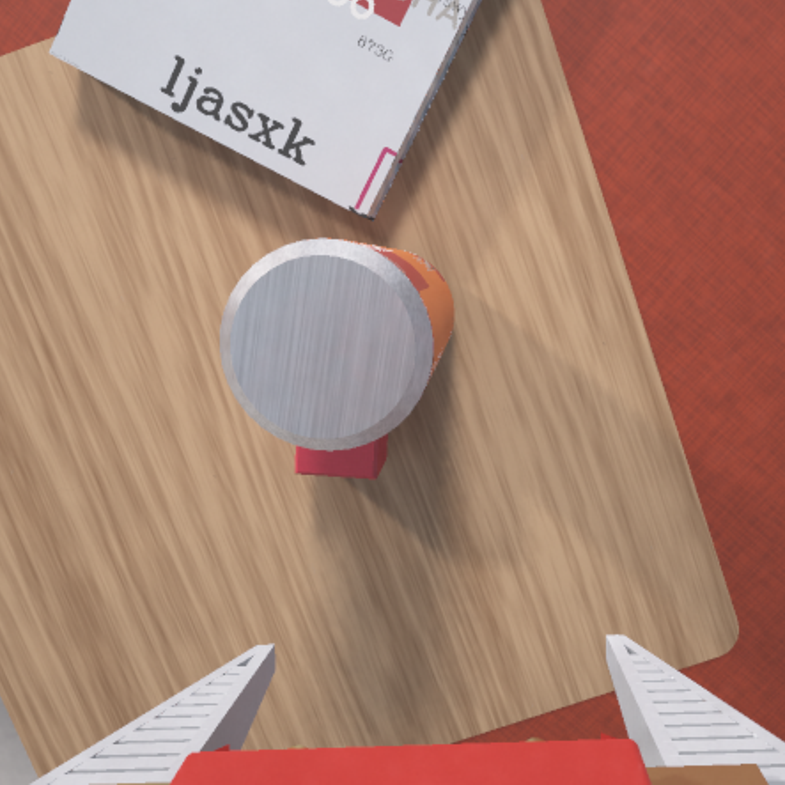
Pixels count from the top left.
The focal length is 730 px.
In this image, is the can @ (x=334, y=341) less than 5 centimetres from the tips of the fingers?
No.
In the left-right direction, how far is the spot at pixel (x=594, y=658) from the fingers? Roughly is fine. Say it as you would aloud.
Six centimetres right.
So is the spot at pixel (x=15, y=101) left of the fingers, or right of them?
Left.
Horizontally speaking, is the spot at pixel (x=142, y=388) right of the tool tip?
No.
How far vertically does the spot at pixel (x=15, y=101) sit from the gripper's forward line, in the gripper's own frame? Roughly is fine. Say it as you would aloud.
Sixteen centimetres up.
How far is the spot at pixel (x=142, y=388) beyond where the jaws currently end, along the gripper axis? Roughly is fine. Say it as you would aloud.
Fifteen centimetres.
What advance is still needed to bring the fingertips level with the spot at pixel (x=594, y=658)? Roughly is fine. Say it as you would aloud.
Fifteen centimetres.
